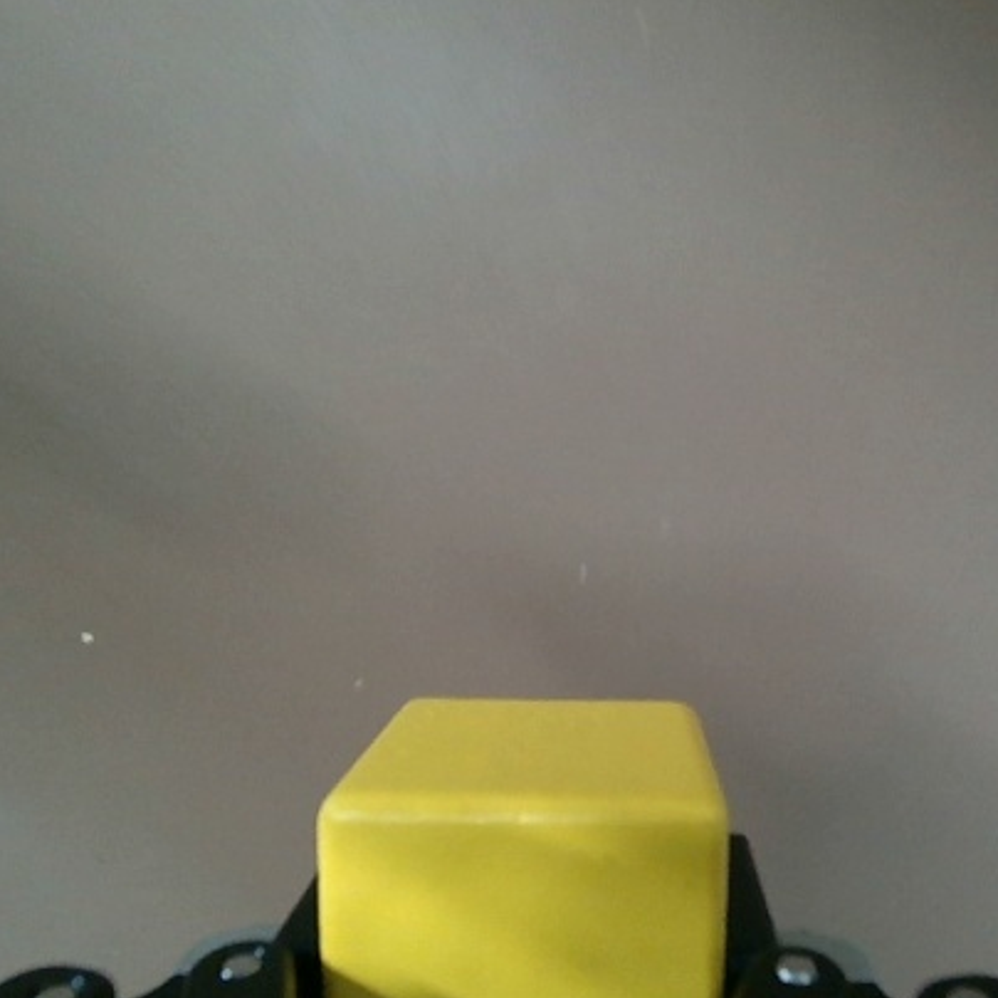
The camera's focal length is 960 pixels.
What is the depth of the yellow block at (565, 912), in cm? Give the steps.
Physical span: about 5.0 cm
Opposite edges: (319, 912), (722, 912)
Apparent span = 722 - 319 = 403 px
Depth = focal length * physical span / apparent span = 960 * 5.0 / 403 = 11.9 cm
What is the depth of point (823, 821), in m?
0.36
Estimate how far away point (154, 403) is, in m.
0.34
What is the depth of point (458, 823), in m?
0.12
